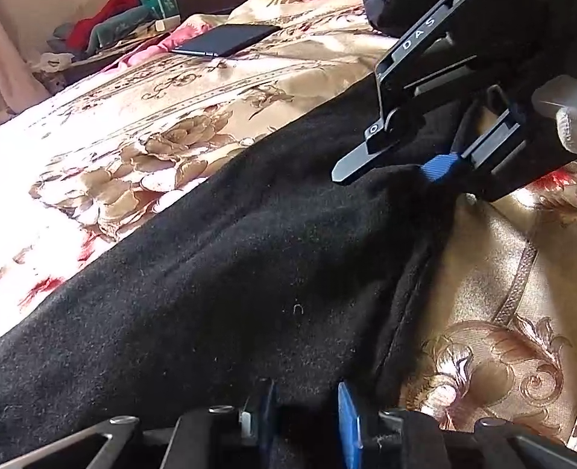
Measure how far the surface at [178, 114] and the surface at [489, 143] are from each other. roughly 41.3 centimeters
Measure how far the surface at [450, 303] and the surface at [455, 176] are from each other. roughly 6.0 centimeters
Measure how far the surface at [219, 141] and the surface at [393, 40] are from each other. roughly 31.5 centimeters
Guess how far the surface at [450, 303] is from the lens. roughly 19.3 centimeters
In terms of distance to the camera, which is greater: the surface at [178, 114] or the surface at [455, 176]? the surface at [178, 114]
